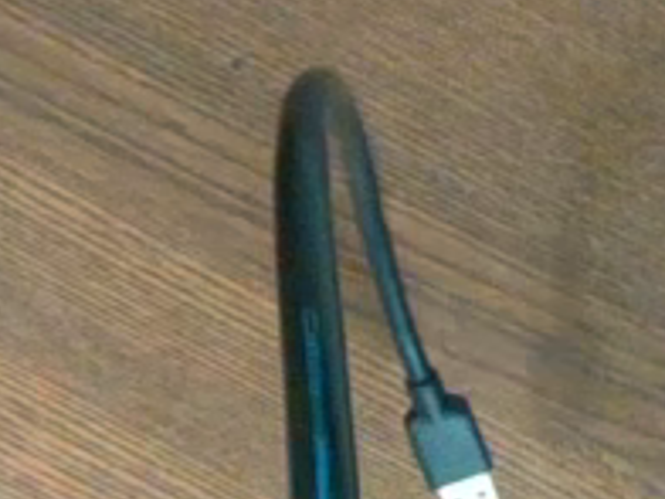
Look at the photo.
Tell me the distance from the viewpoint to the spot at pixel (629, 52). Measure in mm. No need to be exact. Answer in a sentence.
Answer: The picture puts the spot at pixel (629, 52) at a depth of 306 millimeters.
What's the camera's distance to the spot at pixel (476, 191) (mm)? No need to be exact. Answer in a sentence.
Answer: By my estimate, the spot at pixel (476, 191) is 298 millimeters from the camera.
the depth at the spot at pixel (8, 320) (mm)? No need to be exact. Answer in a sentence.
Answer: The range from the camera to the spot at pixel (8, 320) is 280 millimeters.
Along the viewing direction, how far away is the spot at pixel (191, 263) (mm)? No need to be exact. Answer in a sentence.
Answer: The camera's distance to the spot at pixel (191, 263) comes out to 287 millimeters.
what depth is the spot at pixel (612, 83) at
Measure in mm. No need to be exact. Answer in a sentence.
Answer: From the viewpoint of this photo, the spot at pixel (612, 83) is 305 millimeters away.
What's the distance to the spot at pixel (113, 286) from the camera position (mm)? No need to be exact. Answer in a sentence.
Answer: From the viewpoint of this photo, the spot at pixel (113, 286) is 284 millimeters away.
